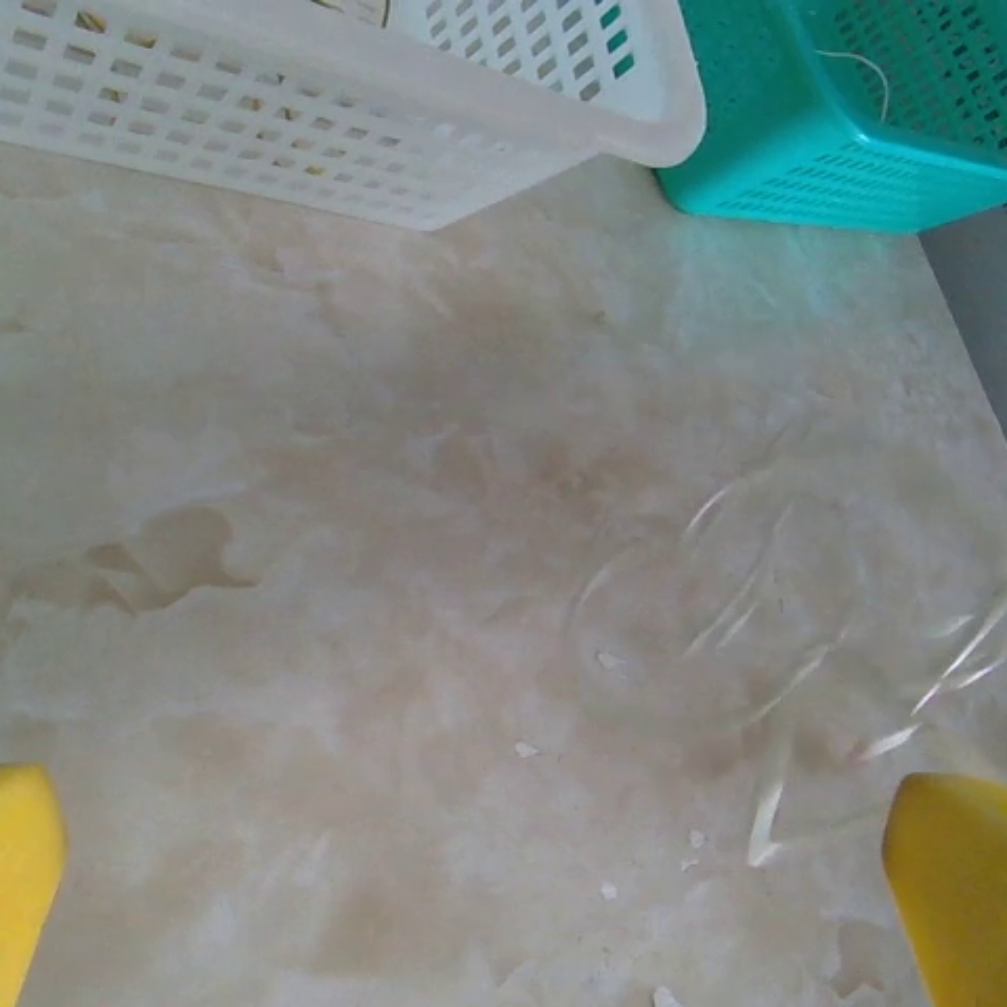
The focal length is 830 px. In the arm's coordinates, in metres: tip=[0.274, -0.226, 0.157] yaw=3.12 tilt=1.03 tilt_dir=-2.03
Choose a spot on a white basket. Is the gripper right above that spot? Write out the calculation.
White basket: at (282, 99)
Where the gripper would land: (136, 849)
Gap right in the image ≈ -0.014 m (measured in the arm's xy plane; from this camera angle, the point appears right of the landing spot)
Gap up in the image ≈ 0.178 m
Image right, in the arm's axes = (cos(yaw), sin(yaw)) = (cos(3.12), sin(3.12)) = (-1.000, 0.022)
Image up, in the arm's axes = (-sin(yaw), cos(yaw)) = (-0.022, -1.000)
Move = gap right × image right + gap up × image up = -0.014 × (-1.000, 0.022) + 0.178 × (-0.022, -1.000) = (0.010, -0.178) m
Goal = tip + move = (0.274, -0.226) + (0.010, -0.178) = (0.284, -0.404) m
Distance to move = √(0.010² + (-0.178)²) = 0.178 m
Lined up (within 0.02 m)? 0.178 ≥ 0.02, so no
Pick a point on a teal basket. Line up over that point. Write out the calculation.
Teal basket: at (812, 141)
Where the gripper would land: (136, 849)
Gap right in the image ≈ 0.204 m
Gap up in the image ≈ 0.281 m
Image right, in the arm's axes = (cos(yaw), sin(yaw)) = (cos(3.12), sin(3.12)) = (-1.000, 0.022)
Image up, in the arm's axes = (-sin(yaw), cos(yaw)) = (-0.022, -1.000)
Move = gap right × image right + gap up × image up = 0.204 × (-1.000, 0.022) + 0.281 × (-0.022, -1.000) = (-0.210, -0.277) m
Goal = tip + move = (0.274, -0.226) + (-0.210, -0.277) = (0.064, -0.503) m
Distance to move = √((-0.210)² + (-0.277)²) = 0.348 m
Lined up to begin with (within 0.02 m)? 0.348 ≥ 0.02, so no
